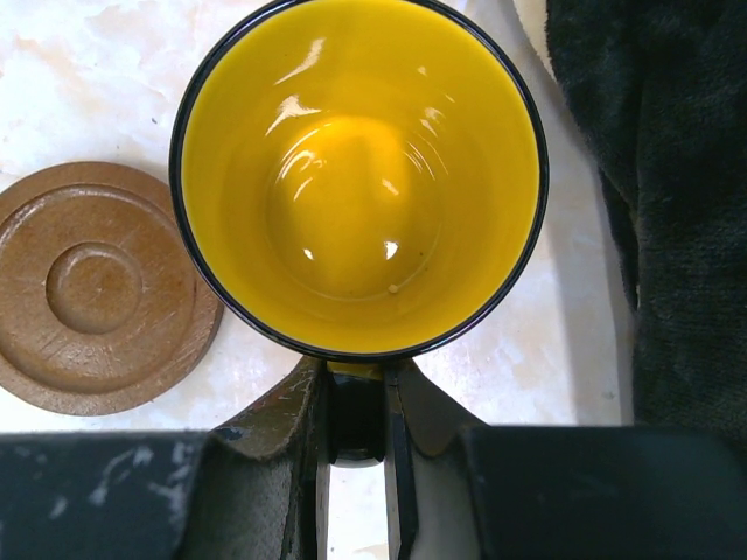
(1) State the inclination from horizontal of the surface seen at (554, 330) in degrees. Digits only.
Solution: 0
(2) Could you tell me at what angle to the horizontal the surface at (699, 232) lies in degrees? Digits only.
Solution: 85
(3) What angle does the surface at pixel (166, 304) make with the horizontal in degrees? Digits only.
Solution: 4
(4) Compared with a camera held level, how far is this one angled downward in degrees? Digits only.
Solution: 84
